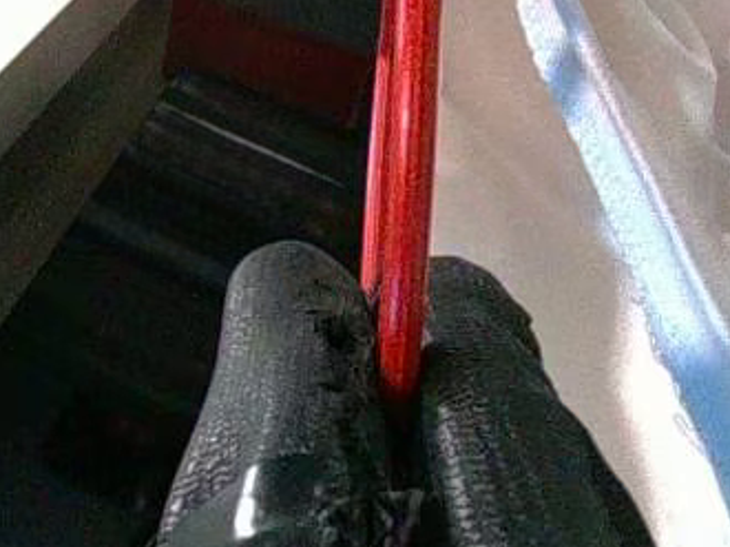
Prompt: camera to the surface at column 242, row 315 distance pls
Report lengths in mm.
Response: 77

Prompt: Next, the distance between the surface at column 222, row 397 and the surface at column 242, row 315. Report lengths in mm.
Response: 10

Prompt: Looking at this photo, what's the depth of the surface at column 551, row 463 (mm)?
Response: 65

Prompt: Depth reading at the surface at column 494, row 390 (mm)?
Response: 70

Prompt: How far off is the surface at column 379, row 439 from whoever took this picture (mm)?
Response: 67

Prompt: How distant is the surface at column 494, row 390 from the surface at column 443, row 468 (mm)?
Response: 8

